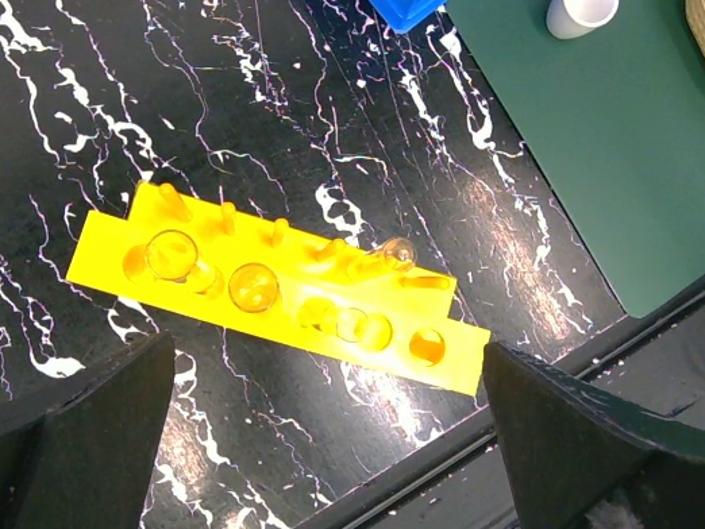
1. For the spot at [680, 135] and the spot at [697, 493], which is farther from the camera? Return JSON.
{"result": "spot at [680, 135]"}
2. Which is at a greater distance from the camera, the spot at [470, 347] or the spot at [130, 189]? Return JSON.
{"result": "spot at [130, 189]"}
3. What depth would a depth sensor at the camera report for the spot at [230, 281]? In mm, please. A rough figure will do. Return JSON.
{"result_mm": 275}
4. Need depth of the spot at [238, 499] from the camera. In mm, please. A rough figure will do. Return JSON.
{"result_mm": 354}
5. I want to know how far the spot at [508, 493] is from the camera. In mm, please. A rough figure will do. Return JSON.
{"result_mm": 388}
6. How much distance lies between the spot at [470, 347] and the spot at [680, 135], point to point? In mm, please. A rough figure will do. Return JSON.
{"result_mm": 292}
